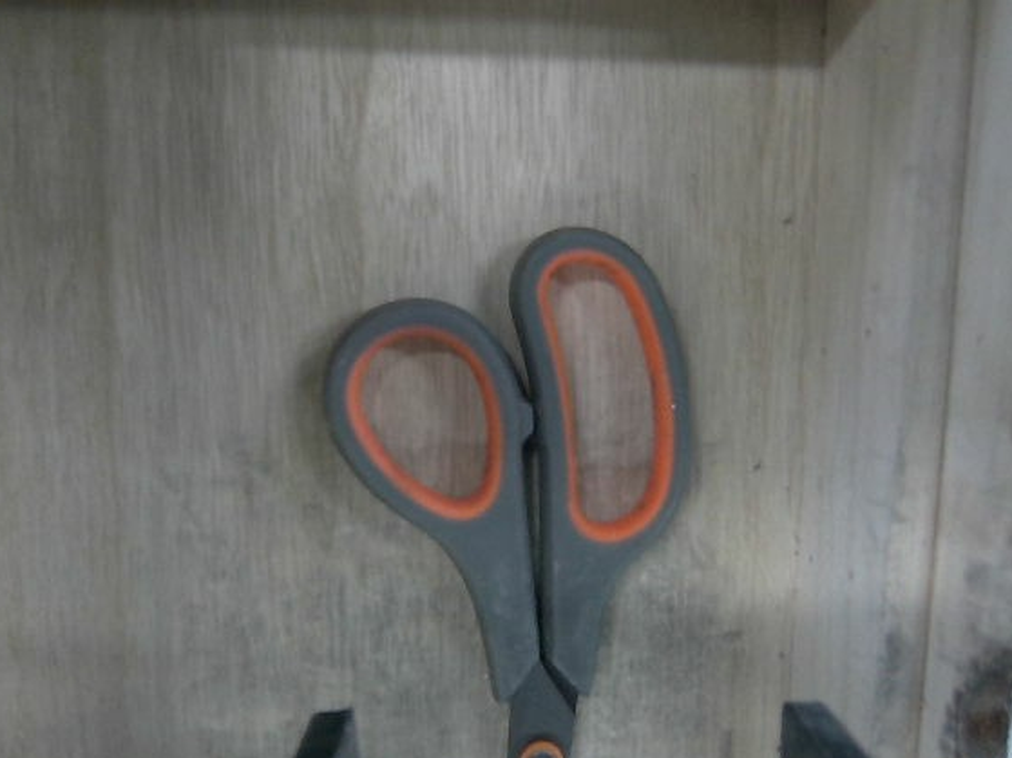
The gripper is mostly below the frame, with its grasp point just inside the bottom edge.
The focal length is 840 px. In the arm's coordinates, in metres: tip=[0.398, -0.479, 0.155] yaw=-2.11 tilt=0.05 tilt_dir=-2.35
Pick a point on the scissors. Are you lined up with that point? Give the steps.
Scissors: pixel (542, 605)
Where the gripper would land: (551, 680)
Error right in the picture ≈ -0.001 m
Error up in the picture ≈ 0.018 m
Picture right, in the arm's axes = (cos(yaw), sin(yaw)) = (cos(-2.11), sin(-2.11)) = (-0.513, -0.858)
Picture up, in the arm's axes = (-sin(yaw), cos(yaw)) = (0.858, -0.513)
Move = error right × picture right + error up × picture up = -0.001 × (-0.513, -0.858) + 0.018 × (0.858, -0.513) = (0.016, -0.008) m
Goal = tip + move = (0.398, -0.479) + (0.016, -0.008) = (0.414, -0.487) m
Length of the move = √(0.016² + (-0.008)²) = 0.018 m
Lined up (within 0.02 m)? 0.018 < 0.02, so yes
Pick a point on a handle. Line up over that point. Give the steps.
Handle: pixel (585, 550)
Where the gripper would land: (551, 680)
Error right in the picture ≈ 0.008 m
Error up in the picture ≈ 0.030 m
Picture right, in the arm's axes = (cos(yaw), sin(yaw)) = (cos(-2.11), sin(-2.11)) = (-0.513, -0.858)
Picture up, in the arm's axes = (-sin(yaw), cos(yaw)) = (0.858, -0.513)
Move = error right × picture right + error up × picture up = 0.008 × (-0.513, -0.858) + 0.030 × (0.858, -0.513) = (0.022, -0.022) m
Goal = tip + move = (0.398, -0.479) + (0.022, -0.022) = (0.420, -0.501) m
Length of the move = √(0.022² + (-0.022)²) = 0.031 m
Already lined up (within 0.02 m)? 0.031 ≥ 0.02, so no
